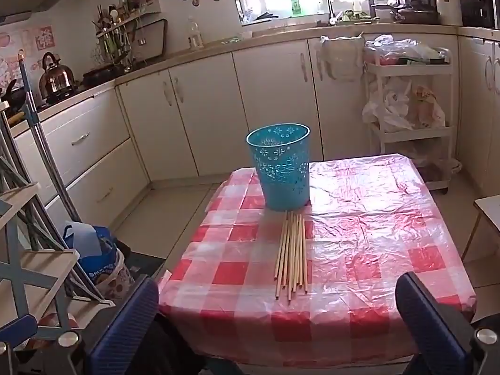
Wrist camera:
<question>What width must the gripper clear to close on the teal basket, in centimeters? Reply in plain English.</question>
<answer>About 10.8 cm, judging by the image.</answer>
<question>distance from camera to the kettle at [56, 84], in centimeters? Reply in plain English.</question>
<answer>122.2 cm.</answer>
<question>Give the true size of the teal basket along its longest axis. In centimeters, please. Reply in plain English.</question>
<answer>19.3 cm end to end.</answer>
